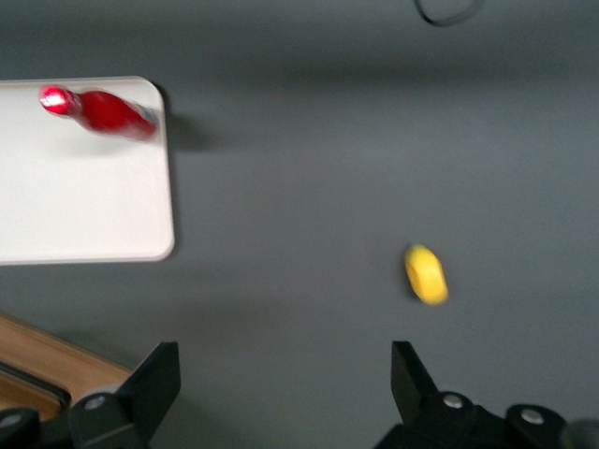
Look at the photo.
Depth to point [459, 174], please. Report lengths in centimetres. 55.1 centimetres.
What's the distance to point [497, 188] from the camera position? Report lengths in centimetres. 55.5 centimetres.
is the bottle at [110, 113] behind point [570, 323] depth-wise No.
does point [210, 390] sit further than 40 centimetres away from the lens Yes.
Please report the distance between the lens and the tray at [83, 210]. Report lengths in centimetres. 55.1 centimetres.
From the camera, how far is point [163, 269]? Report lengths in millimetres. 568 millimetres.
